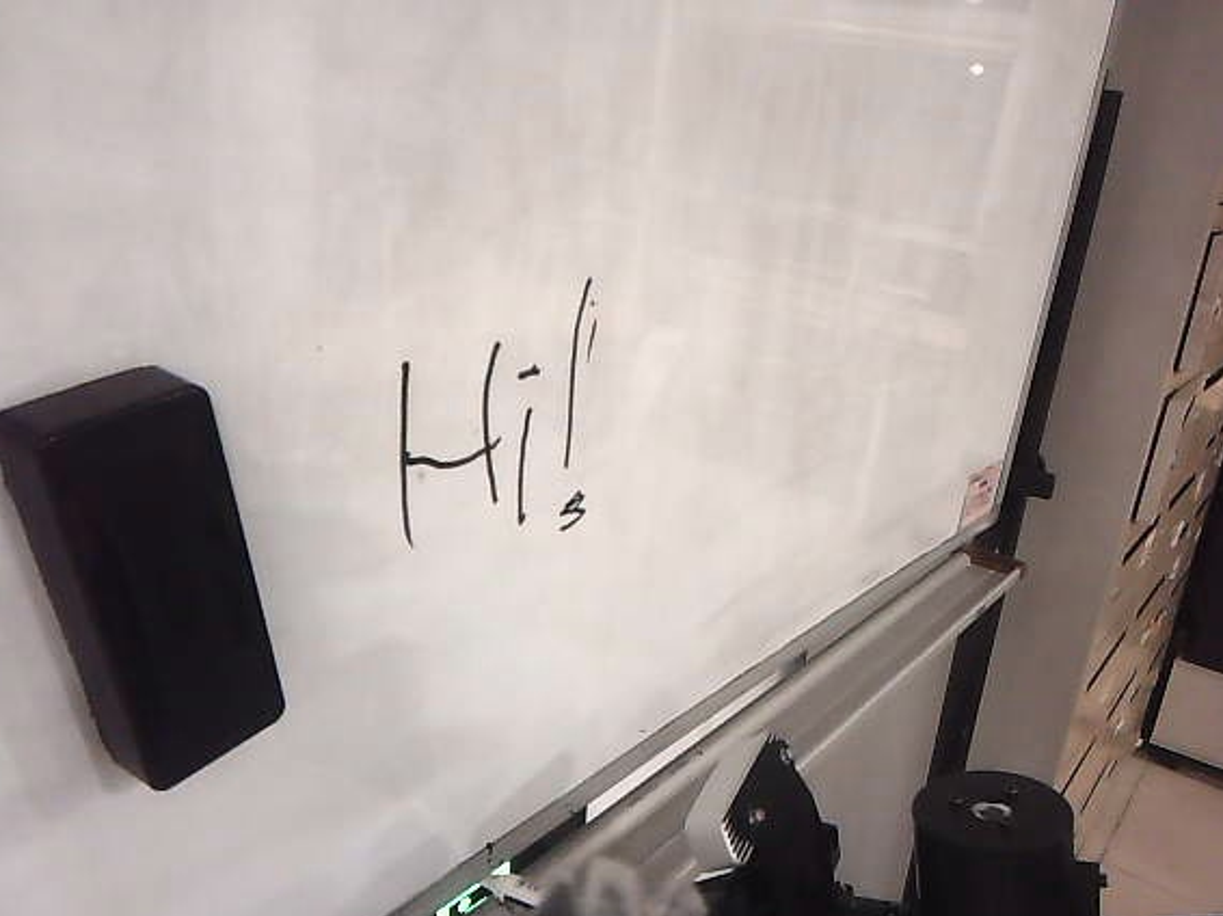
Q: What's the end-to-end length of the black eraser block at <139, 569>? Reply in plain English.
A: The real-world length of the black eraser block at <139, 569> comes to approximately 5.0 in.
